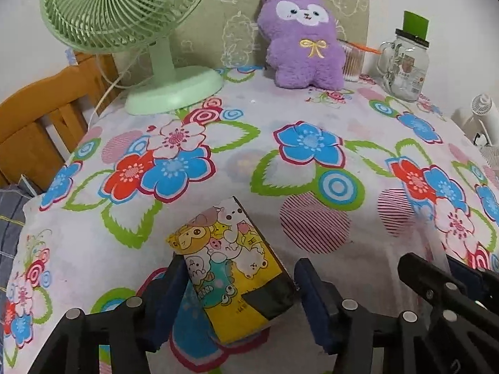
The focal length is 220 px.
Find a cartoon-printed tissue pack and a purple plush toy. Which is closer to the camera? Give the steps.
Cartoon-printed tissue pack: at (242, 286), depth ≈ 10.1 cm
Purple plush toy: at (306, 55), depth ≈ 26.4 cm
Compare the depths: 10.1 < 26.4
Answer: cartoon-printed tissue pack
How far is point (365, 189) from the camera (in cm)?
17.2
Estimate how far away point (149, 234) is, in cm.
15.7
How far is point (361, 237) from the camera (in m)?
0.143
